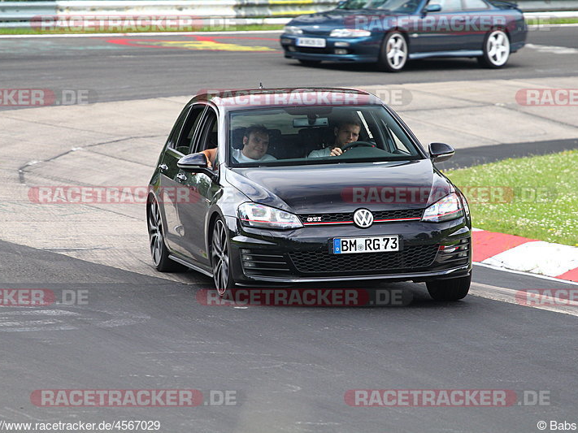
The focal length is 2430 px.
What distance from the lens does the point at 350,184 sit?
17.5 metres

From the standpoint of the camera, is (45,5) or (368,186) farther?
(45,5)

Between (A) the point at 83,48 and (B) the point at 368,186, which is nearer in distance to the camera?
(B) the point at 368,186

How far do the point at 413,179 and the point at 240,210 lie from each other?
137 centimetres

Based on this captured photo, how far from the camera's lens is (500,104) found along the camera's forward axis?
44544mm

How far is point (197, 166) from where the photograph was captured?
1883 cm

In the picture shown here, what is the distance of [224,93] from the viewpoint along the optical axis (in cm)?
2100

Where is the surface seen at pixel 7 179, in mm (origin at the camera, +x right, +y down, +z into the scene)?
(-3604, -469, 31190)

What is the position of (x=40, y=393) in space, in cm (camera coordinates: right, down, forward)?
(-129, 92, 1263)

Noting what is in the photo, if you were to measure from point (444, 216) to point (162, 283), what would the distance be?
327 cm

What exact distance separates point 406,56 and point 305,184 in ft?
110

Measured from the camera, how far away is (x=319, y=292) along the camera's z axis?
18546 mm

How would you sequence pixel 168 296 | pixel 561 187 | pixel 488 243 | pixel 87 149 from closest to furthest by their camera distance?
pixel 168 296 → pixel 488 243 → pixel 561 187 → pixel 87 149

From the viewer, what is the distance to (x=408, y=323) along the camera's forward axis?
16.5 meters

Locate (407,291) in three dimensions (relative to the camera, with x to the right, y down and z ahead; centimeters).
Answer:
(94, 59, 1925)

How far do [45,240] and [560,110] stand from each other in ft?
72.1

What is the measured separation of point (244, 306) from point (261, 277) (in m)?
0.34

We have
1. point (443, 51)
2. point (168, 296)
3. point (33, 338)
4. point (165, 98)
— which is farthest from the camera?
point (443, 51)

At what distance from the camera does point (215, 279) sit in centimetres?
1850

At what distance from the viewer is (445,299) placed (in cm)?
1842

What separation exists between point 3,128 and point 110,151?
2817 millimetres

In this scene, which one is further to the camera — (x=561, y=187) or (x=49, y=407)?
(x=561, y=187)

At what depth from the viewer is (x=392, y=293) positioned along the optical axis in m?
18.8
